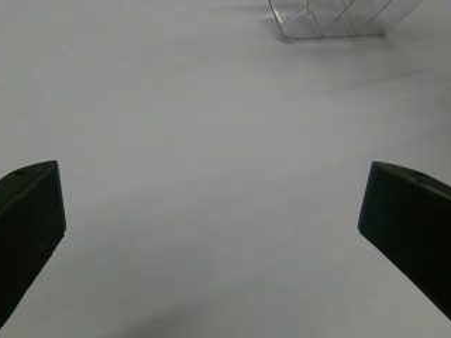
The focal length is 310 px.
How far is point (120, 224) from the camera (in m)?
0.164
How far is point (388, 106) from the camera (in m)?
0.252
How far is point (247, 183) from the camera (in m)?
0.190
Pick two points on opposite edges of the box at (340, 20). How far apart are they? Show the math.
Actual size ≈ 13.3 cm
Endpoints: (275, 20), (400, 20)
Size in the image = 400 − 275 = 125 px
